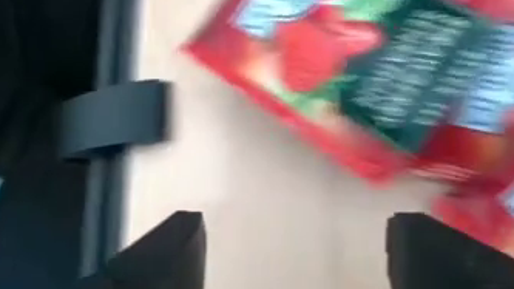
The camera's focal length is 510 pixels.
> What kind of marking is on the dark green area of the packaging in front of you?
It has several lines of pale, blurred lettering.
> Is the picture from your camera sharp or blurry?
It is blurry, so the lettering on the packaging can't be read clearly.
> In the robot's wrist image, does the tool tip move up or down to aim at the red sachets at x=371, y=27?
up
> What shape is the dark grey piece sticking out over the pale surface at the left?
Roughly rectangular, like a tab
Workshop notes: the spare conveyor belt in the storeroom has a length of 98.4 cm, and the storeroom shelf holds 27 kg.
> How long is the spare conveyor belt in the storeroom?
The spare conveyor belt is 98.4 cm long.
> How far ahead along the tool axis is the red sachets at x=371, y=27 from the TCP? Say it as you would aloud.
five centimetres
